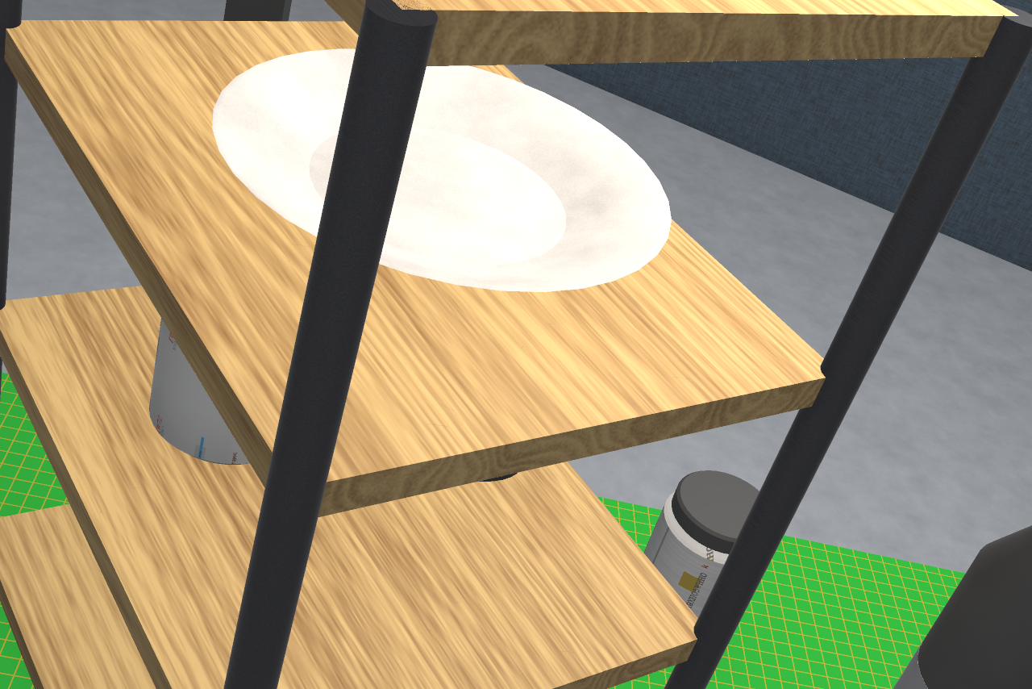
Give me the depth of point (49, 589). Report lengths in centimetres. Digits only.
85.3
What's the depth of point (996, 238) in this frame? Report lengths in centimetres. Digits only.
321.1
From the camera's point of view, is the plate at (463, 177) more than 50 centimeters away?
Yes.
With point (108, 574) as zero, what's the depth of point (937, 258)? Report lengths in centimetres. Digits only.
248.0
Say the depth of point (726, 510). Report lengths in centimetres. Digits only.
92.5
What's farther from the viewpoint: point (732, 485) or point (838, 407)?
point (732, 485)
